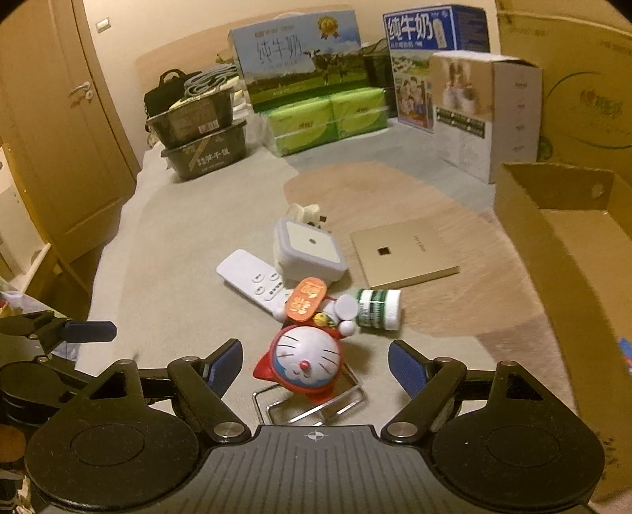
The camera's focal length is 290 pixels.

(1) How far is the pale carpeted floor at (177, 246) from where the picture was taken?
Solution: 15.4 inches.
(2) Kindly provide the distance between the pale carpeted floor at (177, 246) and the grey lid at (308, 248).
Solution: 9.3 inches.
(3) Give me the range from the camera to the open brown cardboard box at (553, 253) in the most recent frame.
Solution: 7.1 inches.
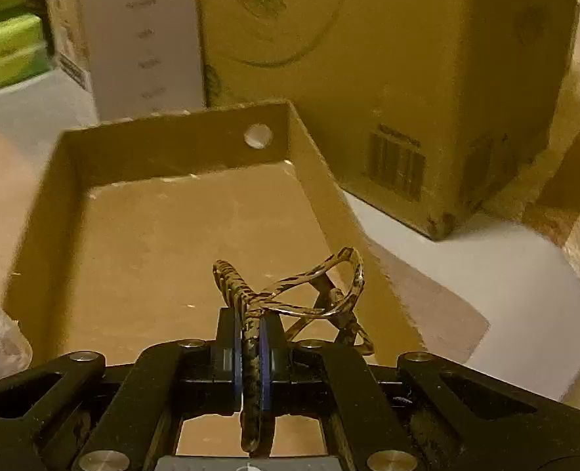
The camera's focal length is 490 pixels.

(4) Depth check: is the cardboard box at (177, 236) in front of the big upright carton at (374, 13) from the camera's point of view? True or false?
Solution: False.
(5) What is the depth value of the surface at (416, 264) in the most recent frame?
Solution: 14.5 inches.
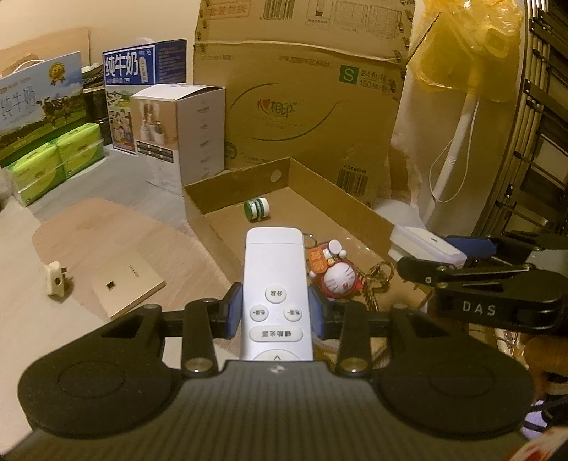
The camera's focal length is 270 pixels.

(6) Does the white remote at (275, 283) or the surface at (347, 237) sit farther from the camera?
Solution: The surface at (347, 237).
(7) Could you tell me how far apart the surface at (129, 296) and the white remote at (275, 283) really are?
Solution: 9.0 inches.
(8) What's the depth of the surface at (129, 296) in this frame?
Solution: 11.0 inches.
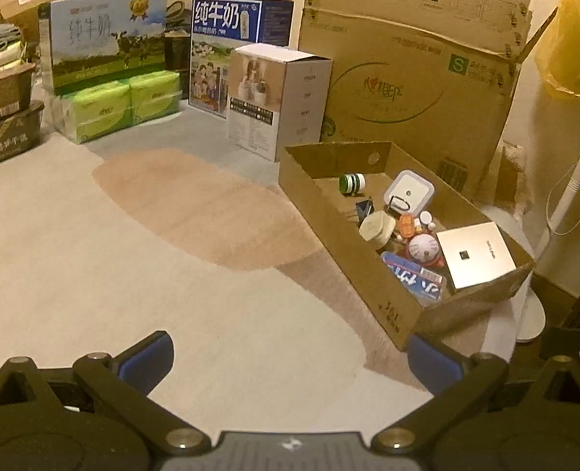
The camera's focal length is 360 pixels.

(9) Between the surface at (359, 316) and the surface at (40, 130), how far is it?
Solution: 30.5 inches.
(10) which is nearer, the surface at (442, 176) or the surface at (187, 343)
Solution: The surface at (187, 343).
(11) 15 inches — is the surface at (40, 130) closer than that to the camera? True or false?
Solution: False.
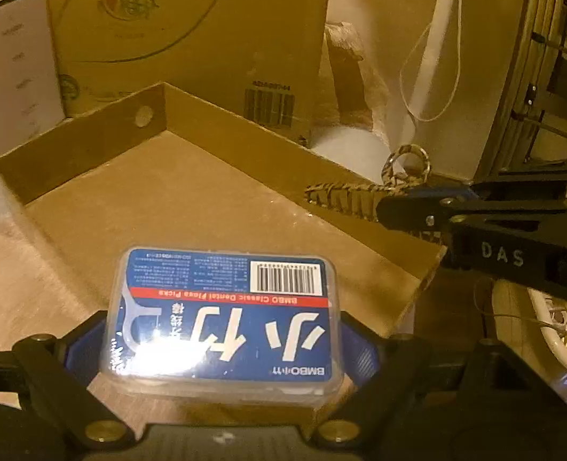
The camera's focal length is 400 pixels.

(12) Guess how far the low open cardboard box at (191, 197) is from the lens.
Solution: 14.7 inches.
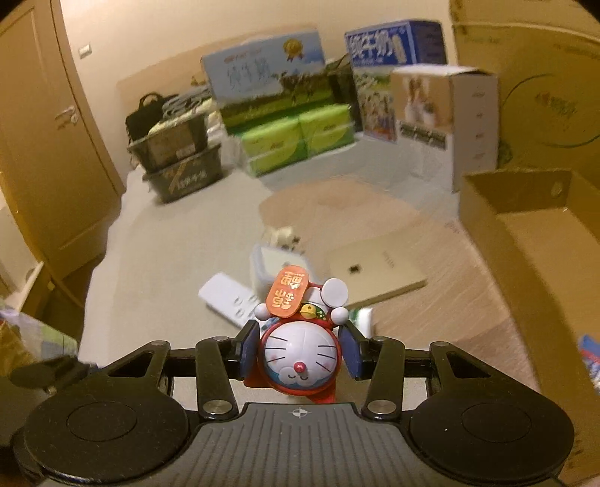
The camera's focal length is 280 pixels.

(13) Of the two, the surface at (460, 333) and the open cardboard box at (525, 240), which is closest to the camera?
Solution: The surface at (460, 333).
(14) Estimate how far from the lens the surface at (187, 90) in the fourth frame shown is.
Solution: 32.7 inches.
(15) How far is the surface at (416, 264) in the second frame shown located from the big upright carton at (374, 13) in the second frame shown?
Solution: 7.4 inches.
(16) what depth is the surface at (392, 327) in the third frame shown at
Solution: 3.2 inches.
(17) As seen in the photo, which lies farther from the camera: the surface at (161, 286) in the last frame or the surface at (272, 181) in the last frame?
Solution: The surface at (272, 181) in the last frame.
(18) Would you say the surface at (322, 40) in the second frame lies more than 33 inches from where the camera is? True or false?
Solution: False.
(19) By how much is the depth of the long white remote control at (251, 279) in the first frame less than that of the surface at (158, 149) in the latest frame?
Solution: 9.9 inches.
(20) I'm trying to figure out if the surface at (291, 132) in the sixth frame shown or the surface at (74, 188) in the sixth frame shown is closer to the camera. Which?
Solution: The surface at (291, 132) in the sixth frame shown.
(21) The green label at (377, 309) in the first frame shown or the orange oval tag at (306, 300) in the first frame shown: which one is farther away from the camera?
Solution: The green label.
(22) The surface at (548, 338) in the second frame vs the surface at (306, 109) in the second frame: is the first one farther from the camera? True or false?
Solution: False.
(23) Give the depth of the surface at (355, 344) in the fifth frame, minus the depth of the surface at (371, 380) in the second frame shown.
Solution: 1.6 inches.
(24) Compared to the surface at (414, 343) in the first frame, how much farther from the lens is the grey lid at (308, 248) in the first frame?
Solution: 1.7 inches.
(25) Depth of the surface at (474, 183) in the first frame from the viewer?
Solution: 14.4 inches.
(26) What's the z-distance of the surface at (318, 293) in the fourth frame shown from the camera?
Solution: 15.5 inches.
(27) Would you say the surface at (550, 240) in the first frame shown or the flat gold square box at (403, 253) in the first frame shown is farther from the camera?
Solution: The flat gold square box at (403, 253) in the first frame shown.
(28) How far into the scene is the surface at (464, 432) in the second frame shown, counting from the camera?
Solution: 2.5 inches.
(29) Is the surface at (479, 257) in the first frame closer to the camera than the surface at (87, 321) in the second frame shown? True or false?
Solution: True.
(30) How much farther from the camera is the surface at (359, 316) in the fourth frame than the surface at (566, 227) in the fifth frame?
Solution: 10.3 inches.
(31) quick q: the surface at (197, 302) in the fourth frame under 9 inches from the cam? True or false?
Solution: False.
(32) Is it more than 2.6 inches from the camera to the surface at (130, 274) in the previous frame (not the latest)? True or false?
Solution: True.
